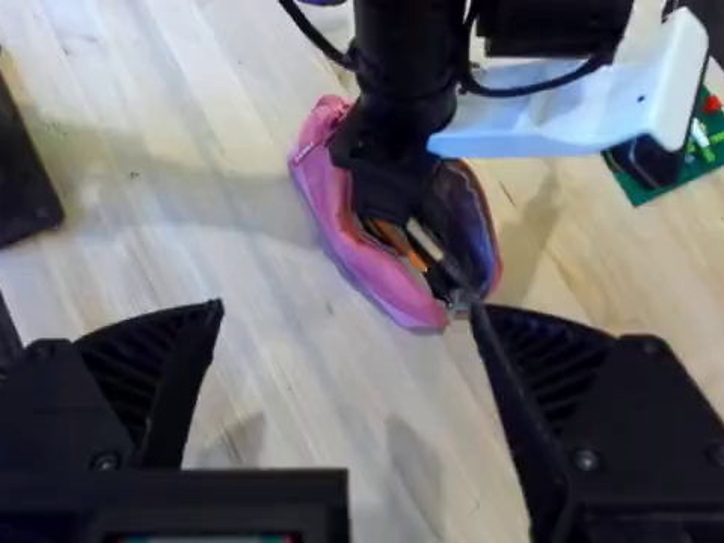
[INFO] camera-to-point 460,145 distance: 318 millimetres
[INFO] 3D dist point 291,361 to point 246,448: 79 millimetres
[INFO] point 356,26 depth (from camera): 275 millimetres
